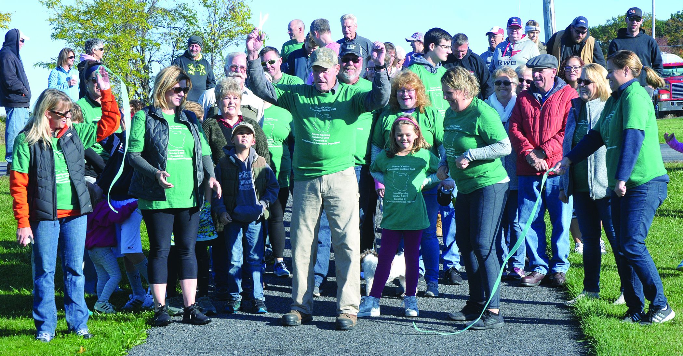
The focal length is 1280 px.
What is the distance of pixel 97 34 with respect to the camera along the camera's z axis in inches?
2281

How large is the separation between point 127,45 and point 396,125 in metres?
47.5

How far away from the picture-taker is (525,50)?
17594 millimetres

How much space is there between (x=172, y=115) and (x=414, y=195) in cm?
221

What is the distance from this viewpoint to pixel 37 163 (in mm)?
9289

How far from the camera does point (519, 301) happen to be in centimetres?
1149

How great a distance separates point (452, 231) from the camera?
1324 centimetres

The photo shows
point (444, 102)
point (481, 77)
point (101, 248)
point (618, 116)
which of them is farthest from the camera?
point (481, 77)

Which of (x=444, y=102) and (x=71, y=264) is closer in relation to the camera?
(x=71, y=264)

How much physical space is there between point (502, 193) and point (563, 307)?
4.95 ft

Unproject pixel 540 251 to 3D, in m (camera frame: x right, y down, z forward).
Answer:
(2.04, 0.75, 13.04)

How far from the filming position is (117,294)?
12570 mm

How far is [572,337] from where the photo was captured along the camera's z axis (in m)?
9.49

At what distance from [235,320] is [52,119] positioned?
7.75 feet

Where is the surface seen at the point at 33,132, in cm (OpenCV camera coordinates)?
(-225, -33, 930)

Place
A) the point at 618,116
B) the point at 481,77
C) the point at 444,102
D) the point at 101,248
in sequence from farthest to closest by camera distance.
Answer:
the point at 481,77, the point at 444,102, the point at 101,248, the point at 618,116

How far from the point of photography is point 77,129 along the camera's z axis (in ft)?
33.4

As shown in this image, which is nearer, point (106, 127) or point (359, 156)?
point (106, 127)

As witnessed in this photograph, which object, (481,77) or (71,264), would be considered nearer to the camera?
(71,264)

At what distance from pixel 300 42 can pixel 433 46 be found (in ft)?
18.5

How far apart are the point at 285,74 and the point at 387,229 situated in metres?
3.12

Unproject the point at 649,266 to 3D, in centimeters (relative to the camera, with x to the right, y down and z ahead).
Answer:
(231, 66, 957)

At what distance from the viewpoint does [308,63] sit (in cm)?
1734
